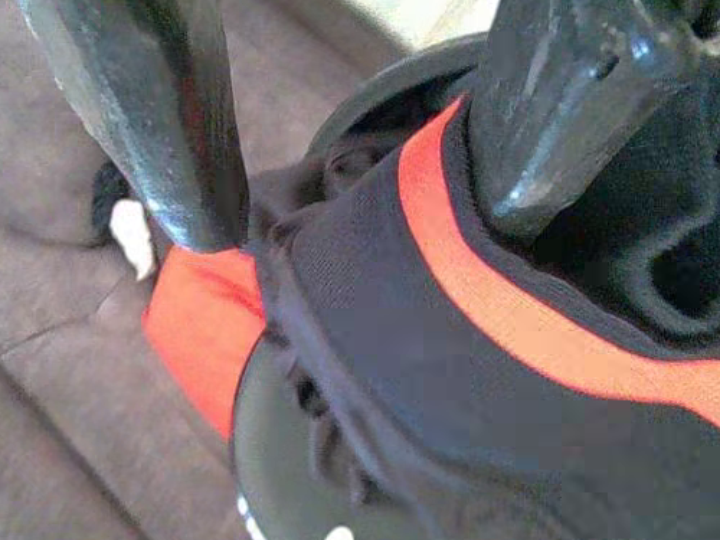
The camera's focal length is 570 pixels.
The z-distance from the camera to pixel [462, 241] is 90 mm.
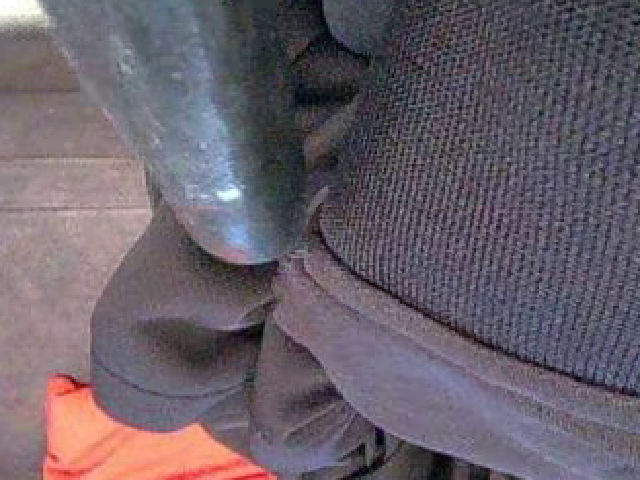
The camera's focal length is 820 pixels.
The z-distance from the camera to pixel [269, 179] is 84 mm.
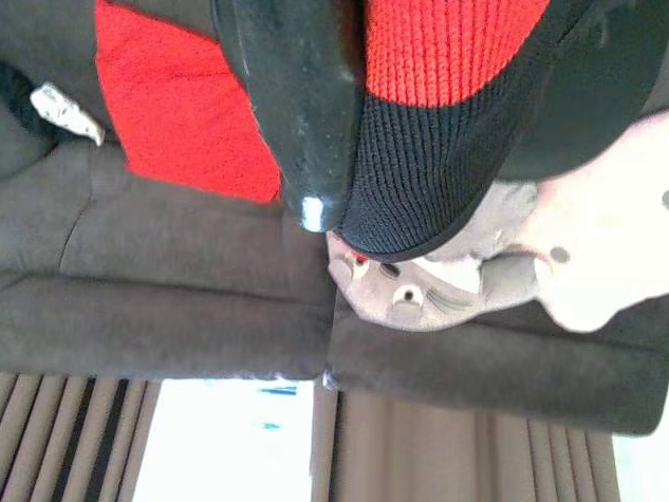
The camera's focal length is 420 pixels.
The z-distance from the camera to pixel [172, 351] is 929 mm.
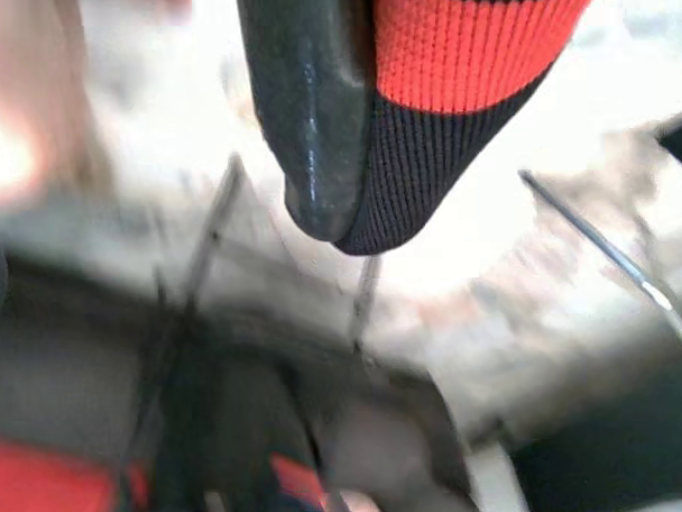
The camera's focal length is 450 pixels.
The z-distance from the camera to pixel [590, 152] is 1038 mm.
